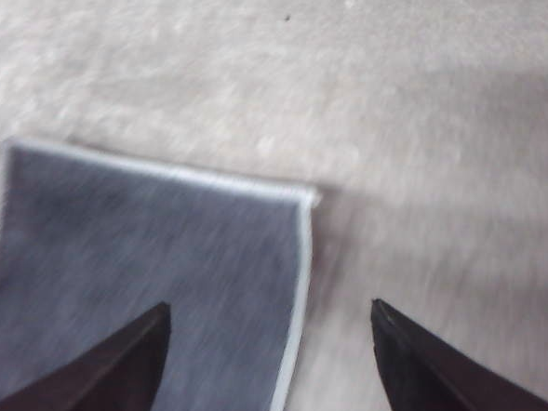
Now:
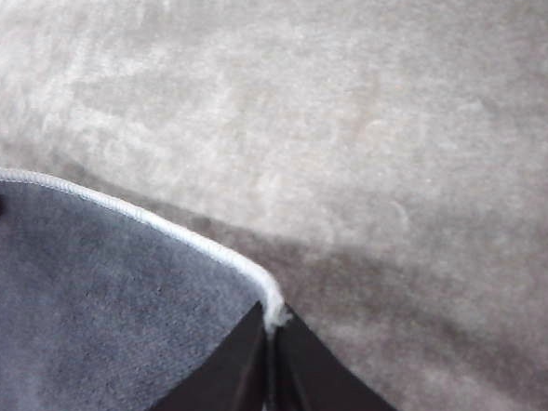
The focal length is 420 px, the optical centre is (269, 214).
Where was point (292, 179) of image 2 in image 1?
[283, 139]
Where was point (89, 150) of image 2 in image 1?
[110, 132]
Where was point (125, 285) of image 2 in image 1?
[153, 222]
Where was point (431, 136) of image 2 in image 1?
[369, 107]
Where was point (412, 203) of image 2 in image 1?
[360, 145]
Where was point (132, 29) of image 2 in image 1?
[147, 45]
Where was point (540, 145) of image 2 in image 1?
[426, 109]
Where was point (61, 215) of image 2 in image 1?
[90, 179]
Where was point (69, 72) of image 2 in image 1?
[85, 75]
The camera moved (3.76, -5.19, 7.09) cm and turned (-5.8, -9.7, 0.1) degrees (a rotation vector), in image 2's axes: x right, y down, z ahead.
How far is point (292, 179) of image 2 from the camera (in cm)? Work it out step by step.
Same point in image 1: (283, 139)
Lens distortion: small
Without the rotation = (283, 139) rotated by (5.8, 9.7, -0.1) degrees = (356, 92)
Disparity in y = 92 - 179 = -87 px
Pixels from centre = 92 - 214 = -122 px
Depth = (focal length * move down - pixels from centre * move ahead) / disparity = (420 * (-5.19) - (-122) * 7.09) / (-87) = (-2179.8 - (-864.98)) / (-87) = -1314.82 / (-87) = 15.1 cm
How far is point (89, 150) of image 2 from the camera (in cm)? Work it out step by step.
Same point in image 1: (110, 132)
Lens distortion: small
Without the rotation = (110, 132) rotated by (5.8, 9.7, -0.1) degrees = (184, 92)
Disparity in x = 184 - 89 = 95 px
Pixels from centre = 184 - 269 = -85 px
Depth = (focal length * move right - pixels from centre * move ahead) / disparity = (420 * 3.76 - (-85) * 7.09) / 95 = (1579.2 - (-602.65)) / 95 = 2181.85 / 95 = 23.0 cm
